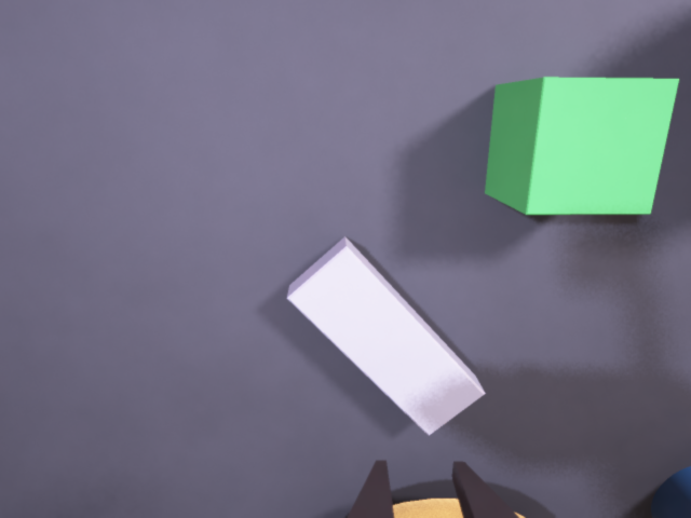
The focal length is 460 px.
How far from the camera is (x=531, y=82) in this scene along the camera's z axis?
17.5 centimetres

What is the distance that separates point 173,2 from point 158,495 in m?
0.267

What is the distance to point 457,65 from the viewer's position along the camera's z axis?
0.210m

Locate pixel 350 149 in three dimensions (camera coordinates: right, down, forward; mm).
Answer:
(2, -52, 220)

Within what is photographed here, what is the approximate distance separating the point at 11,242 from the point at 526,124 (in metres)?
0.244

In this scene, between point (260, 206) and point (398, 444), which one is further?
point (398, 444)

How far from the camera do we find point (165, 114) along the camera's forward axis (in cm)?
21.2

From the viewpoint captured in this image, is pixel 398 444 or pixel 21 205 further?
pixel 398 444

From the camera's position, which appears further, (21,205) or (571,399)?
(571,399)

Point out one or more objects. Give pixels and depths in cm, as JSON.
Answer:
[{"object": "cube", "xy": [579, 144], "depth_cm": 17.3}, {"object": "block", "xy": [384, 337], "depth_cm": 22.9}]

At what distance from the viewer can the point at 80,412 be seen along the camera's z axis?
0.258 metres

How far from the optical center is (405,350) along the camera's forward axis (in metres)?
0.232

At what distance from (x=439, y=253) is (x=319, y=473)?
152mm

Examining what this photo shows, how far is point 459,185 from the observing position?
227 mm

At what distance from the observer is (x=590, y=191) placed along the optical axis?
7.04 inches

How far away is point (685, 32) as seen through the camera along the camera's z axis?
21.0 centimetres

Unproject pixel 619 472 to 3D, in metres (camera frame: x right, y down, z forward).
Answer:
(0.169, 0.132, 0.285)

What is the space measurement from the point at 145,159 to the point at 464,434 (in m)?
0.230
